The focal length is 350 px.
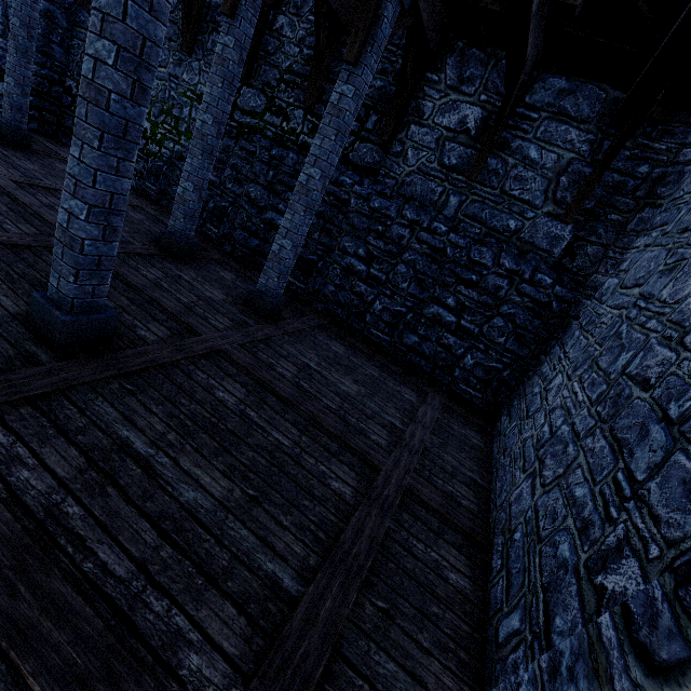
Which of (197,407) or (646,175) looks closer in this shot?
(197,407)

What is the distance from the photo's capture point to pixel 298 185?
5719 mm

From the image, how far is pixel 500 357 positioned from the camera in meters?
6.77

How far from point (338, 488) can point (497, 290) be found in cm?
509

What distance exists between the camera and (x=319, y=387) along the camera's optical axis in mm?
5090

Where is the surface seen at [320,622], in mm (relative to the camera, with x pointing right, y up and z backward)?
(-170, -1850, -2309)

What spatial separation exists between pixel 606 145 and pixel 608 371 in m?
4.72

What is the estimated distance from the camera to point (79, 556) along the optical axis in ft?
6.76

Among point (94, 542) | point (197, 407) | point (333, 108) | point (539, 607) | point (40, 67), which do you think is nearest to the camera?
point (94, 542)

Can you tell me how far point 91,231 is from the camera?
3.12 metres

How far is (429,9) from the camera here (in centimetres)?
561

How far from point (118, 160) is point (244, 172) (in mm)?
6336

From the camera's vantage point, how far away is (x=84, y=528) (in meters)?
2.20

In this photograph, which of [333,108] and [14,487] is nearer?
[14,487]

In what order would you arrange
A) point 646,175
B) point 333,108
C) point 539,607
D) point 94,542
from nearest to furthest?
1. point 94,542
2. point 539,607
3. point 333,108
4. point 646,175

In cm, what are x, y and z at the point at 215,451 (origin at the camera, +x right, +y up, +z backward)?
(-120, -98, -320)

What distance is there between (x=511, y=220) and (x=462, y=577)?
20.2 ft

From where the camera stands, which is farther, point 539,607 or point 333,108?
point 333,108

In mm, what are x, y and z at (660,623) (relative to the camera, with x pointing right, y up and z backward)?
(1210, -1069, -1328)

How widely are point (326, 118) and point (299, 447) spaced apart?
16.0 feet

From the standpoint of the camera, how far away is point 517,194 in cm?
661

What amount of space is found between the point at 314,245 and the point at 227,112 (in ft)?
9.63

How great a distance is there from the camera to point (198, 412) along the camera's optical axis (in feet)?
11.6
